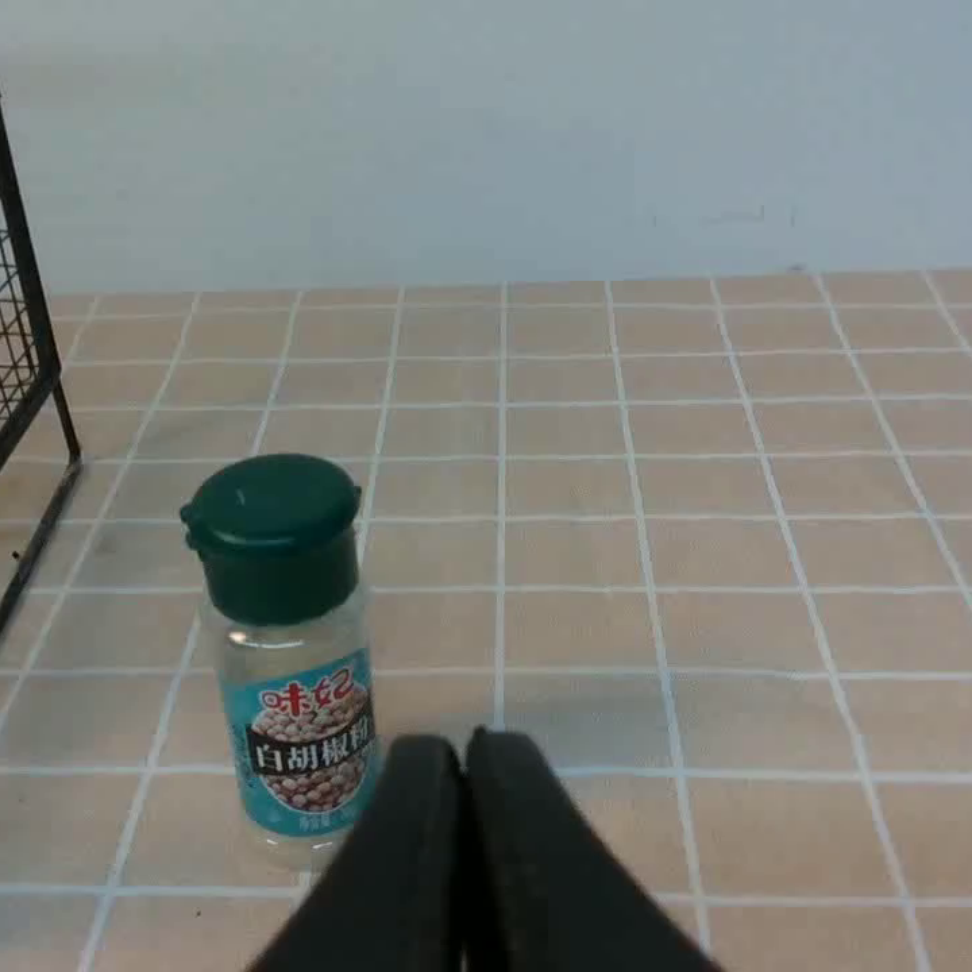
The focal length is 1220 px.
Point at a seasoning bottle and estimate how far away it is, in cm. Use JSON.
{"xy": [288, 648], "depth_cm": 28.4}
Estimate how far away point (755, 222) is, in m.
0.571
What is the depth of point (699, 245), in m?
0.580
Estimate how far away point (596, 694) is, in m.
0.369
